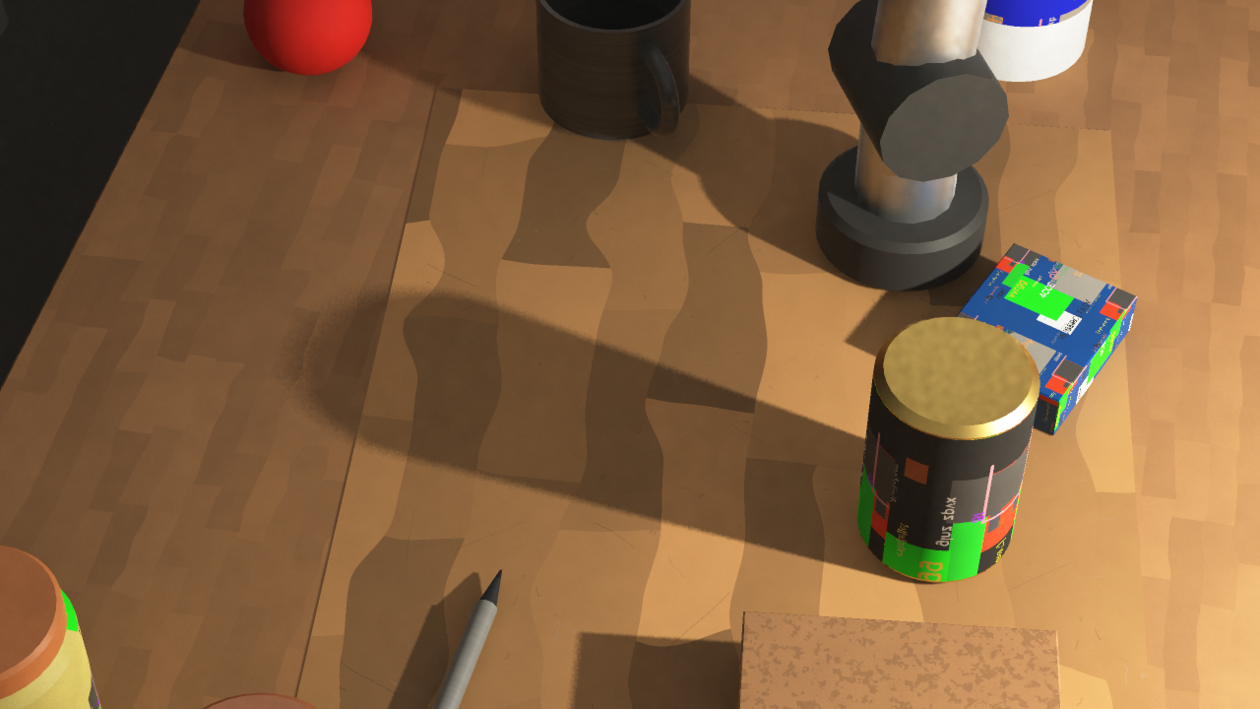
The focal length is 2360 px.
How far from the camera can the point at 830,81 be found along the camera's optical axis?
4.449 feet

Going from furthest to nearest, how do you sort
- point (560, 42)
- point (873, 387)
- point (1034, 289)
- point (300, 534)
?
point (560, 42) > point (1034, 289) > point (300, 534) > point (873, 387)

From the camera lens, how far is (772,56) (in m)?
1.371

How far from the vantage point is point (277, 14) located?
131.1cm

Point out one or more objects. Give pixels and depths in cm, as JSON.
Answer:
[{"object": "box", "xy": [1054, 324], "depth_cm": 118.7}]

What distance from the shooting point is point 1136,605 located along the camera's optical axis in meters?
1.099

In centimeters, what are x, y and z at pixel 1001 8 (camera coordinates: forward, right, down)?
(132.1, 20.8, -19.4)

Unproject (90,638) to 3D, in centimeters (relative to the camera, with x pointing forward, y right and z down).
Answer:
(108.4, -24.8, 13.0)

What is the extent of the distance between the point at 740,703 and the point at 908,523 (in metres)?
0.124

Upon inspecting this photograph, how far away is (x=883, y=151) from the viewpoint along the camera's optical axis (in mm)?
1162

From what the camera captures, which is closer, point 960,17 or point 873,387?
point 873,387

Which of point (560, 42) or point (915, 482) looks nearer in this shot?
point (915, 482)

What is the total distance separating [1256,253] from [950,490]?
30.4cm

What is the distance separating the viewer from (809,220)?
127.6 cm

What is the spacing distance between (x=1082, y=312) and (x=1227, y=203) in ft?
0.486

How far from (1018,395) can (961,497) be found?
0.054 m

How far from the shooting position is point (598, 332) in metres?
1.218

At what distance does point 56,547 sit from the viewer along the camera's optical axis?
1.121 m
